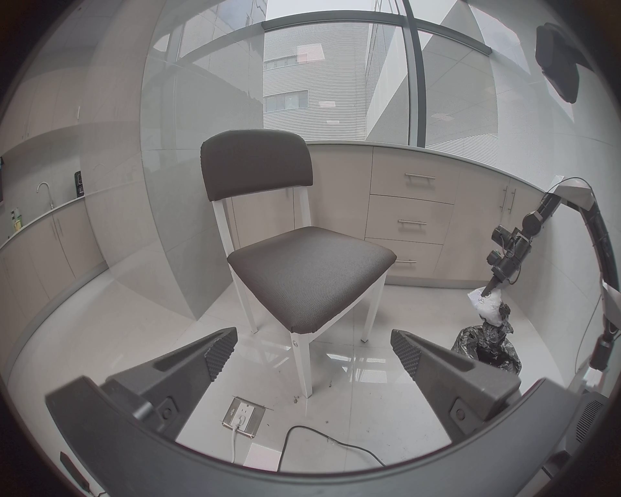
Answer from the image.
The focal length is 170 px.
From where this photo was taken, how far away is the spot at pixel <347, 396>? 45.4 centimeters
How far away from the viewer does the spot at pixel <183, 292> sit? 64.7 centimeters
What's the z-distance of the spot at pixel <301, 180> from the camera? 59.4 centimeters
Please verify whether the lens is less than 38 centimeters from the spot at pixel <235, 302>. no
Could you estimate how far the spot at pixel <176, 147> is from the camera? 50.9 centimeters
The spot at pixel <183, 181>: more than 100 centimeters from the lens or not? no
